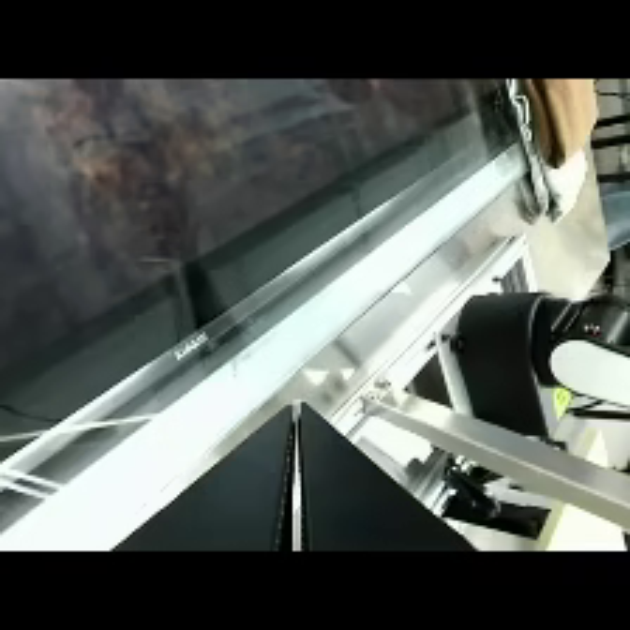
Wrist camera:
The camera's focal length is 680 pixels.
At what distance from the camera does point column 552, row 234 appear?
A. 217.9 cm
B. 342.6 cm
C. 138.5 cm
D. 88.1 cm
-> D
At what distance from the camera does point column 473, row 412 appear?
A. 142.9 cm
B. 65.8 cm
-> B
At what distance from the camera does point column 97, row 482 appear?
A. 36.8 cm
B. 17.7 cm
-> A
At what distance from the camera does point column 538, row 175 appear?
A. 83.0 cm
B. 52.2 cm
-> A
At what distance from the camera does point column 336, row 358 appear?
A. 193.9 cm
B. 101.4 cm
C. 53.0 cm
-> C
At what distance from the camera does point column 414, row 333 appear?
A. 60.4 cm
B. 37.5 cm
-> A
